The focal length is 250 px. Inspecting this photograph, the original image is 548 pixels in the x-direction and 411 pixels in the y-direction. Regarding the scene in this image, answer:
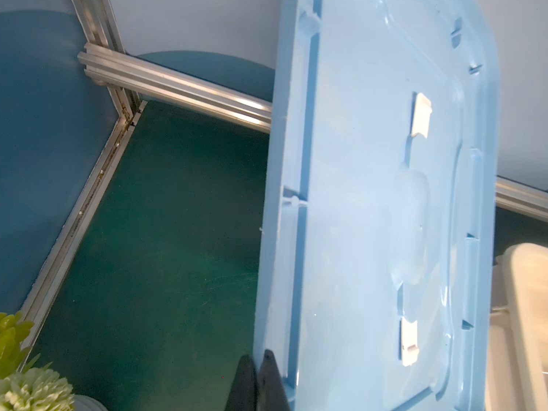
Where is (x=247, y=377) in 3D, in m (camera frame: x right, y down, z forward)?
(-0.009, 0.051, 0.075)

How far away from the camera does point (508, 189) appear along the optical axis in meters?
0.422

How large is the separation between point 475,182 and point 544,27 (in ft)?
0.639

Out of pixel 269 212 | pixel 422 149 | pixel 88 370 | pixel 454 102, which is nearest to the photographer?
pixel 269 212

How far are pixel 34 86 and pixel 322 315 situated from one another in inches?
14.97

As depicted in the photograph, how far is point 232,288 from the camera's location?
13.37 inches

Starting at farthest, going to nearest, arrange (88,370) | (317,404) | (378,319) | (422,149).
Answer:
(88,370) → (422,149) → (378,319) → (317,404)

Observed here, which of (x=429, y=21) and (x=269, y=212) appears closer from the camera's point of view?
(x=269, y=212)

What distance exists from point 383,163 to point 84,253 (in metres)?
0.366

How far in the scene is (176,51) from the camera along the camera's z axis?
13.77 inches

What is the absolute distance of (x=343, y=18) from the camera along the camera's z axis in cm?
13.5

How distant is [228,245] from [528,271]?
343 mm

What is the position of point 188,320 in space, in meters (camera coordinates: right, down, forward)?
(-0.114, 0.143, 0.312)

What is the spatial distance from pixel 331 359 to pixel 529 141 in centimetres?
46.7

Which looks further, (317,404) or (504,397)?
(504,397)

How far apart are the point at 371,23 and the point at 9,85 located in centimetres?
34.6

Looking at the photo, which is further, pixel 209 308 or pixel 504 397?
pixel 209 308

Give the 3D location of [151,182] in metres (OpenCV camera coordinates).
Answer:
(-0.192, -0.033, 0.366)

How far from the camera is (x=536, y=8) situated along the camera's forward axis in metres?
0.265

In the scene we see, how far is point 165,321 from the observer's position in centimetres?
30.4

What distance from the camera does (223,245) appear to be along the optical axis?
358mm

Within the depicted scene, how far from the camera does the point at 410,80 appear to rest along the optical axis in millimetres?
172

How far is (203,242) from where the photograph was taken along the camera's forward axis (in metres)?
0.353
